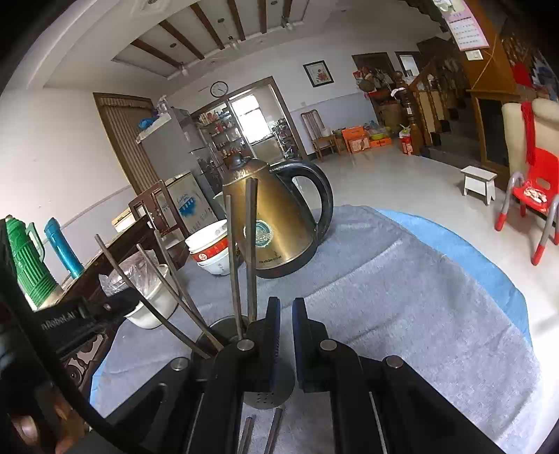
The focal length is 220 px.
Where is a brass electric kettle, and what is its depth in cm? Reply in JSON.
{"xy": [290, 237], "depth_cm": 38.7}
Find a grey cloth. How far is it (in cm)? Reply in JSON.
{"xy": [385, 295], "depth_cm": 27.8}
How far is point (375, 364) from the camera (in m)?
0.069
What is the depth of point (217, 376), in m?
0.062
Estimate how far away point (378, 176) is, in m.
2.279
